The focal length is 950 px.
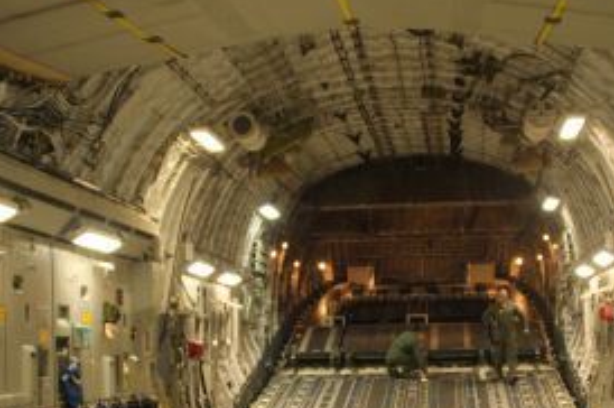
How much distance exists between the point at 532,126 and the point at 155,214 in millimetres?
5890

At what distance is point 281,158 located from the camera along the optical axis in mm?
17967

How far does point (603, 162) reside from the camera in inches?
565

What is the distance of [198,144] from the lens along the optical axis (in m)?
14.8

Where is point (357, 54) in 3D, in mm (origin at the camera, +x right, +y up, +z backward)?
(772, 2233, -14495)

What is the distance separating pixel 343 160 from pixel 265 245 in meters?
2.70

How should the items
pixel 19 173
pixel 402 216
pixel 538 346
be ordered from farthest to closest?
pixel 402 216
pixel 538 346
pixel 19 173

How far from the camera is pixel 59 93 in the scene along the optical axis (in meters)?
10.5

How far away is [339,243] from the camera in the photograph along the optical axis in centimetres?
2885

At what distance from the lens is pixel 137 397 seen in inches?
531

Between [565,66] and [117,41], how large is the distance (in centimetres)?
649

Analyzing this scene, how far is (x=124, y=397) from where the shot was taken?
1325 cm

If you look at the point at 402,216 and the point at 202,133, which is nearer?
the point at 202,133

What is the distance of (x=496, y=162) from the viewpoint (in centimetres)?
2169

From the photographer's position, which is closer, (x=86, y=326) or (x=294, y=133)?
(x=86, y=326)

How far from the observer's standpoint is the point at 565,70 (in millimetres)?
12518

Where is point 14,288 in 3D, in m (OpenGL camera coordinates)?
(-3.23, -0.94, -10.67)

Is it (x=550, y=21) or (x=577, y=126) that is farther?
(x=577, y=126)

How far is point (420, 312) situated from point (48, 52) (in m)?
21.3

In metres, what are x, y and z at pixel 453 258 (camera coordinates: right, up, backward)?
(4.66, -1.75, -29.86)

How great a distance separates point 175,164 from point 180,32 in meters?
7.16

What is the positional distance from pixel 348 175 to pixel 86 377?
468 inches

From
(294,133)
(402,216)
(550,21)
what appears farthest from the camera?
(402,216)
